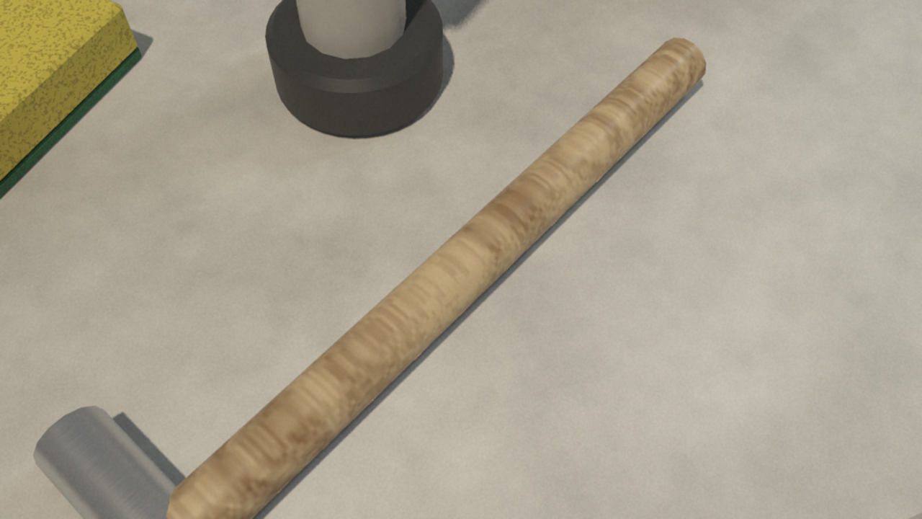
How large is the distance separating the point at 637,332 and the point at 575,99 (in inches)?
5.04

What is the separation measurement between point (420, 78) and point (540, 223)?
0.089 meters

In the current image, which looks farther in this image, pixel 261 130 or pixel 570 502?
pixel 261 130

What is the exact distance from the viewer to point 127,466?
0.872 feet

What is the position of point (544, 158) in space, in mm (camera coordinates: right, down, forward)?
(35, -43, 343)

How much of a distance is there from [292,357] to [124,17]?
18.9cm

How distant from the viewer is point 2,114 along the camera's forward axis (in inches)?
13.38

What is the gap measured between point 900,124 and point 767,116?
6.3 centimetres

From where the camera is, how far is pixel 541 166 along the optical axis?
339 mm

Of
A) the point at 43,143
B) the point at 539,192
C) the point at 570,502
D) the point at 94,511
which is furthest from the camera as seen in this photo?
the point at 43,143

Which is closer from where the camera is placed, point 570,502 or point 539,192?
point 570,502

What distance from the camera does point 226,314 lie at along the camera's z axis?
0.325 meters

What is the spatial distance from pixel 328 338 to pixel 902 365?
225 mm

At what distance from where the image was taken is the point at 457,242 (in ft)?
1.040

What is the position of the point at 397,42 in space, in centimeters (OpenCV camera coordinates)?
(-2.8, -9.6, 36.3)

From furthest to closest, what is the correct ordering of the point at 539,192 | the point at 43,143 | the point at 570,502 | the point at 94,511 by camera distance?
the point at 43,143, the point at 539,192, the point at 570,502, the point at 94,511

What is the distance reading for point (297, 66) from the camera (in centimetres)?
35.4

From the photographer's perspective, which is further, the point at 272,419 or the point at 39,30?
the point at 39,30

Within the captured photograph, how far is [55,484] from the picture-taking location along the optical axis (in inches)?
10.68

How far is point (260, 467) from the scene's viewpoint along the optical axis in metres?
0.267

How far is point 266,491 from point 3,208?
186mm

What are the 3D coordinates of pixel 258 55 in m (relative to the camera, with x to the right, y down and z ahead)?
(-0.101, -0.102, 0.407)

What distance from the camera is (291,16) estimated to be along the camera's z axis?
0.371 metres
